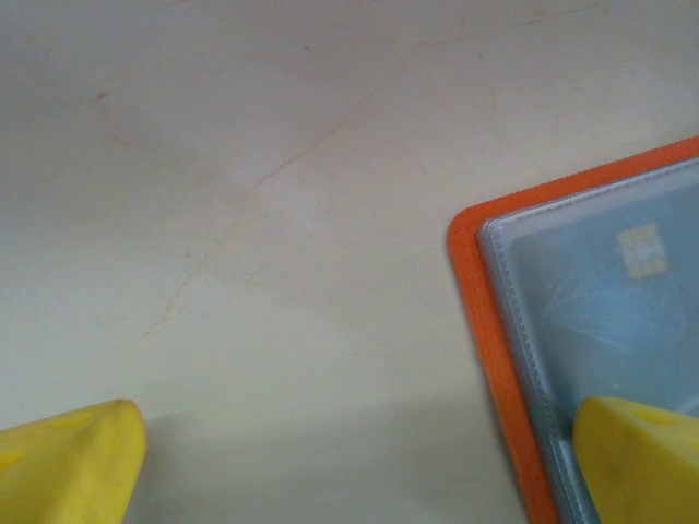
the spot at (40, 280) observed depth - 0.11 m
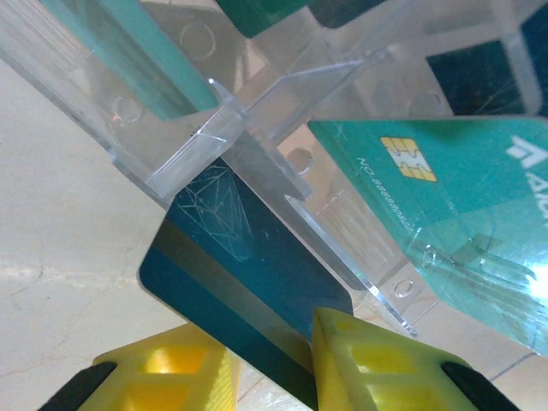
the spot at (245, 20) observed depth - 0.09 m
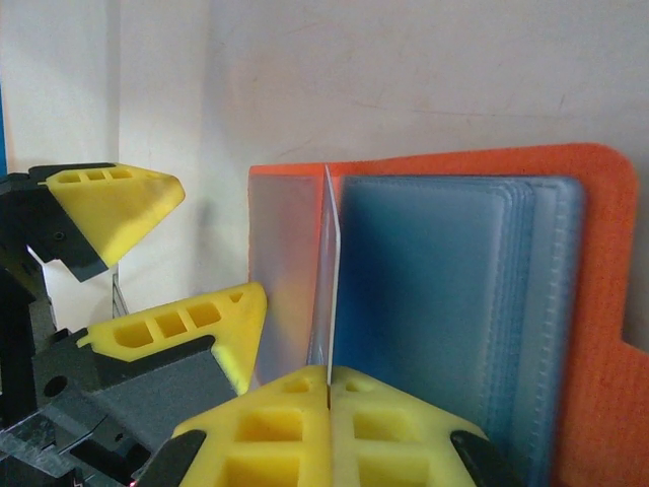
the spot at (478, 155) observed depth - 0.09 m
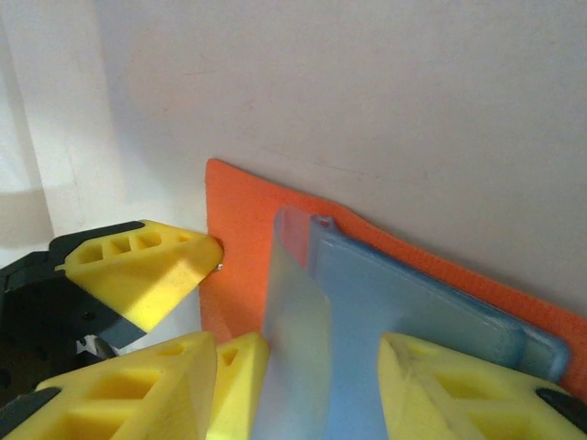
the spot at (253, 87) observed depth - 0.13 m
